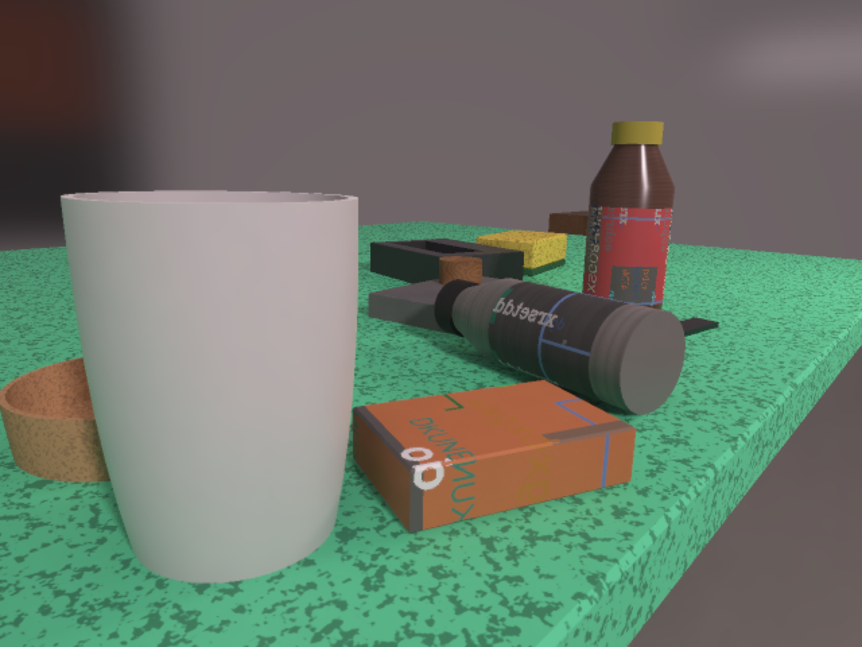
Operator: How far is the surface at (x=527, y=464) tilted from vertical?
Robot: about 0 deg
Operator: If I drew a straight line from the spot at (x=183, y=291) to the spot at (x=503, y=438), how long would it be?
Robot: about 99 mm
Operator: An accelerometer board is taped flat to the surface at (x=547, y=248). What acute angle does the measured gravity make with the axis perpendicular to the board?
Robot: about 90 deg
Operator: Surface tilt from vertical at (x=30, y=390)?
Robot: about 4 deg
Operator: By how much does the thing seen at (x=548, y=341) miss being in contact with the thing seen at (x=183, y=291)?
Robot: about 112 mm
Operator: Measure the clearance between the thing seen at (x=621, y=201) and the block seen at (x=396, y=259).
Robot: about 111 mm
